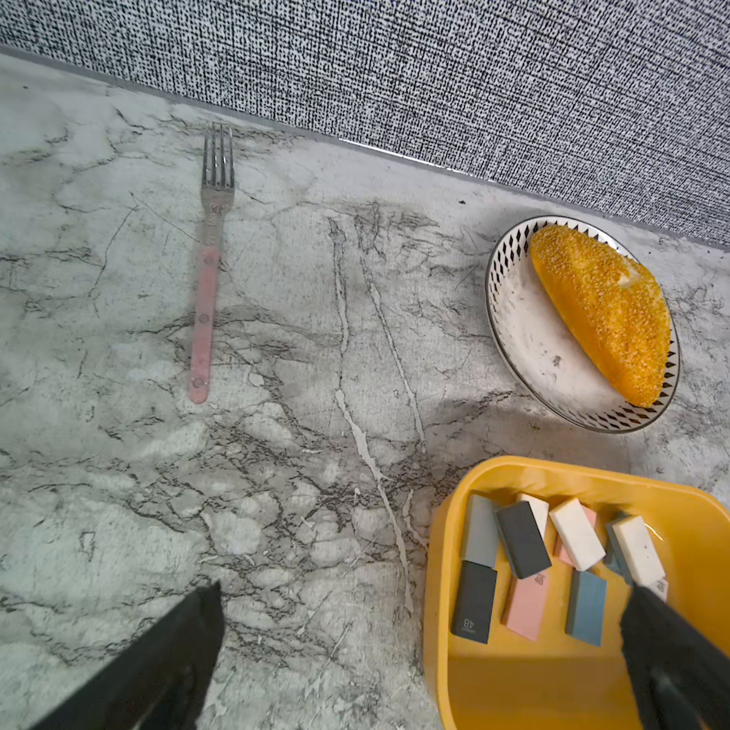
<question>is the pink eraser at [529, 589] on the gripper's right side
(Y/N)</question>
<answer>Y</answer>
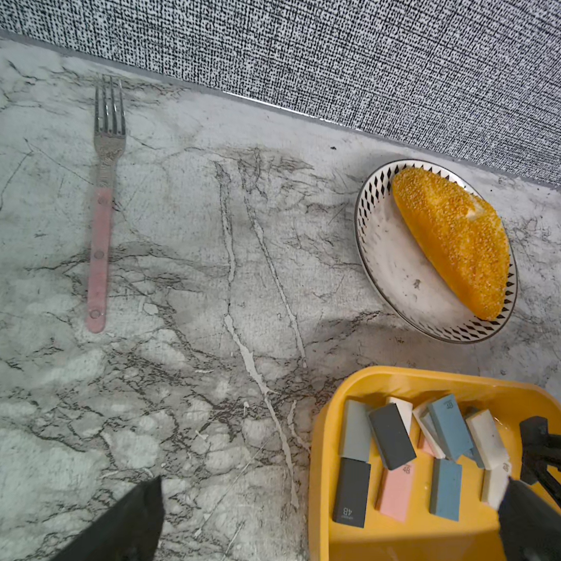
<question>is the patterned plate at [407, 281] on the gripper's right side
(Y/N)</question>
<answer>Y</answer>
